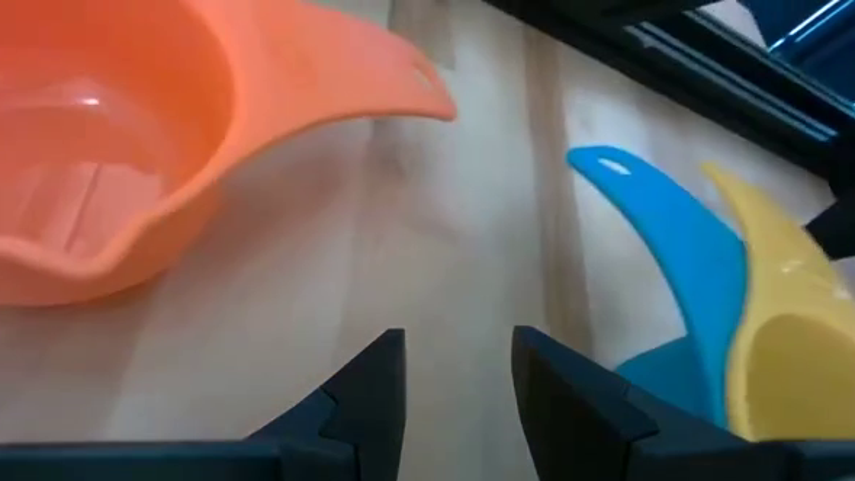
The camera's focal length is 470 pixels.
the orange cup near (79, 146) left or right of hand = left
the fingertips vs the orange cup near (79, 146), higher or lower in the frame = lower
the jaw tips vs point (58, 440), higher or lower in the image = higher
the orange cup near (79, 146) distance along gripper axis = 1.8 centimeters
